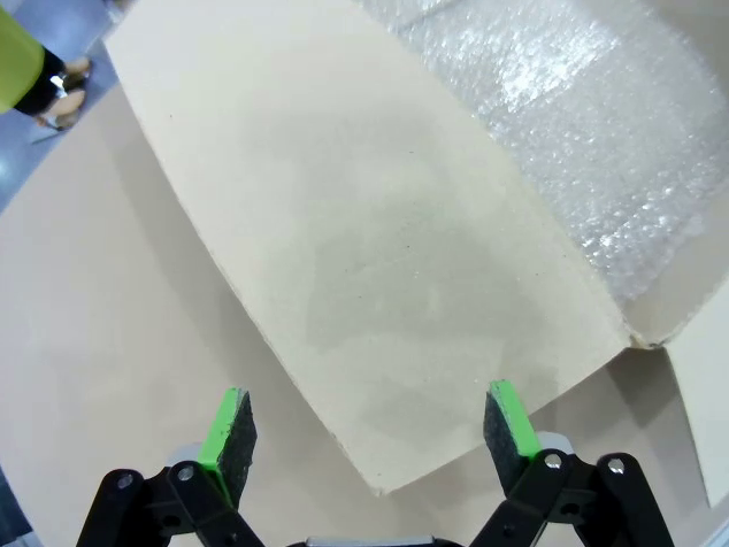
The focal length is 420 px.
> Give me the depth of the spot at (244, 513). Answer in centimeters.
about 23.9 centimeters
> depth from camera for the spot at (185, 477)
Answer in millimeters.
about 88 millimeters
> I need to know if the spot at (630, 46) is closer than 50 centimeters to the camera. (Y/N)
Y
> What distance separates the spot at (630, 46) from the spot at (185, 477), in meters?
about 0.359 meters
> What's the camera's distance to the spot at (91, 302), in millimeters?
about 271 millimeters
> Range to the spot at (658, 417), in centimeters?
about 21.4 centimeters
